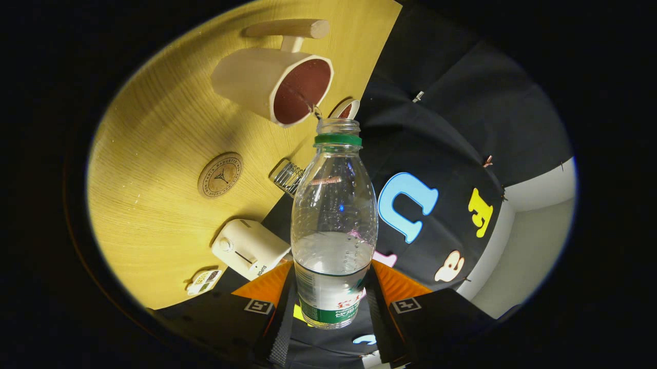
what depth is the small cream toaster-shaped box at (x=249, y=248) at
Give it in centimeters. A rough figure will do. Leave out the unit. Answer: 29
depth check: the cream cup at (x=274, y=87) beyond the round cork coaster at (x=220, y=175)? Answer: No.
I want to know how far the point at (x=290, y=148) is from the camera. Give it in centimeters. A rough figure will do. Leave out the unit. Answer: 40
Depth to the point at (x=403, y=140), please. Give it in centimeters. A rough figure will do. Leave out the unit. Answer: 80
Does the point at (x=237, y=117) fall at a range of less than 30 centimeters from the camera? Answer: Yes.
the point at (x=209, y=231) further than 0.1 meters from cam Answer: Yes.
